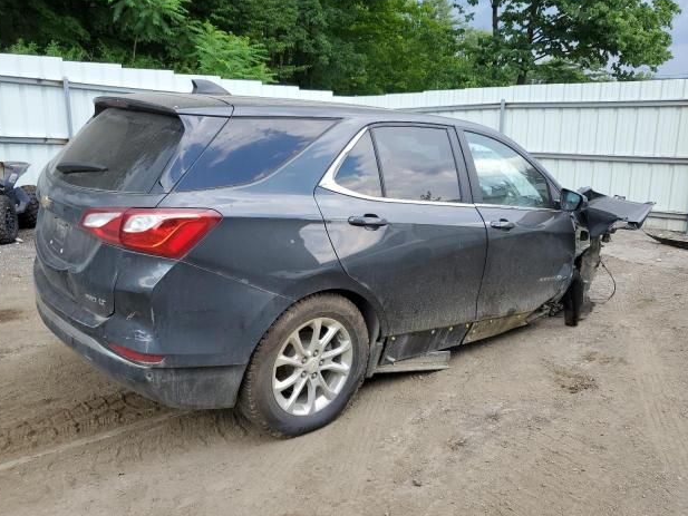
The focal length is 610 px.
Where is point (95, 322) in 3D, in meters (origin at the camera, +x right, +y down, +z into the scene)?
(-1.18, 0.31, 2.90)

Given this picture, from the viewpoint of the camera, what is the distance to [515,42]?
24881mm

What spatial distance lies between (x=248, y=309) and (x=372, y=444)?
3.43ft

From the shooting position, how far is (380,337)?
12.0 ft

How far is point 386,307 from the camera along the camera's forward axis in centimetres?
356

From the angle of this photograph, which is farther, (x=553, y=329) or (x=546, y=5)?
(x=546, y=5)

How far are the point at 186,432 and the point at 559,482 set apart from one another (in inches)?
77.5

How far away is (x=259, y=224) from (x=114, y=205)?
671mm

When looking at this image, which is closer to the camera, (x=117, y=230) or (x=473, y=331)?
(x=117, y=230)

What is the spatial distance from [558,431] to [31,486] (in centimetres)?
274

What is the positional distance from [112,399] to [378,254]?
6.09 feet

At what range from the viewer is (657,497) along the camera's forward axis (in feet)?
9.42

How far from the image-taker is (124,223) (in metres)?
2.76

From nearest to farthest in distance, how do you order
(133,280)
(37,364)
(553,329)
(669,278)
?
1. (133,280)
2. (37,364)
3. (553,329)
4. (669,278)

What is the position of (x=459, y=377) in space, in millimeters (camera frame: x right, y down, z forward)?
(788, 811, 4166)

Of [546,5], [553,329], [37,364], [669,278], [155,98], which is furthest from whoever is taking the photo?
[546,5]

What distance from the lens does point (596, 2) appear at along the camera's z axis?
74.3 feet

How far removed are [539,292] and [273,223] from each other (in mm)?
2510

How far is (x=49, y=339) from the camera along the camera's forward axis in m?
4.72

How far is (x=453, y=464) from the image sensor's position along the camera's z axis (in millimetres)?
3118

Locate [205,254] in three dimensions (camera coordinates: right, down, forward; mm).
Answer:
(-636, -15, 2808)

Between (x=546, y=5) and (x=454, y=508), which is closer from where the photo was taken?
(x=454, y=508)

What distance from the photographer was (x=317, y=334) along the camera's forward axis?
10.7 feet
